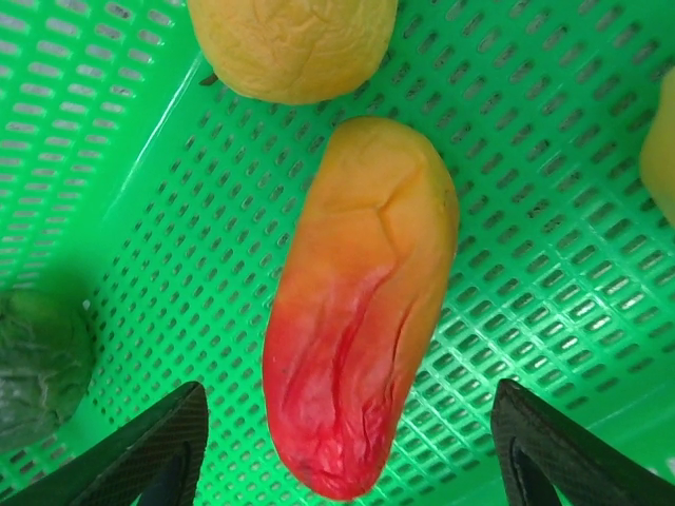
The yellow fruit at (285, 52) is the target. Does the green fruit at (45, 339) need to go farther from the camera or closer to it to reach it? Answer with one word.

Closer.

Going by the photo, to move the yellow fruit at (285, 52) to where the green fruit at (45, 339) is, would you go right or left?

Left.

In the displayed image, does the green fruit at (45, 339) lie down or up relative to the yellow fruit at (285, 52)?

Down.

